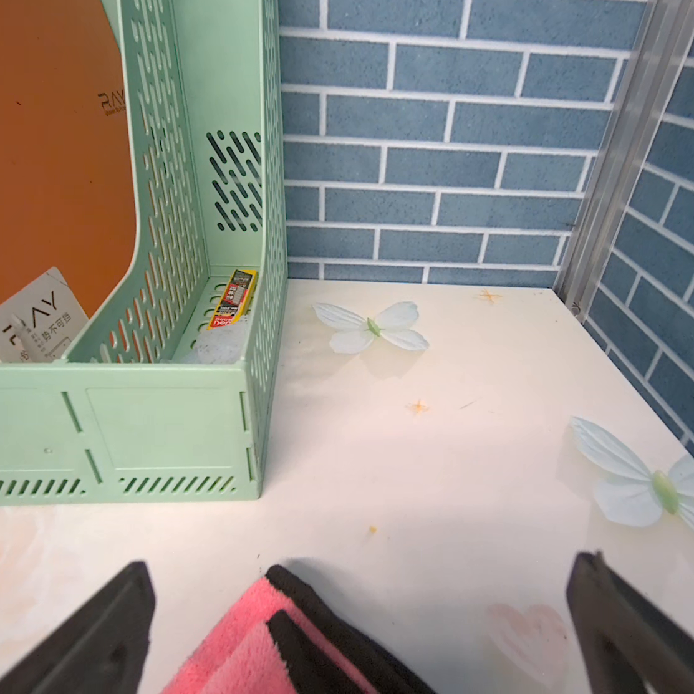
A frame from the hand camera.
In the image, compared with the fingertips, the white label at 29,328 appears higher.
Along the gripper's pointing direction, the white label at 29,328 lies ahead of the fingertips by 13.1 centimeters.
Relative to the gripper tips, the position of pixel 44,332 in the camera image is higher.
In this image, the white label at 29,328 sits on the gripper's left.
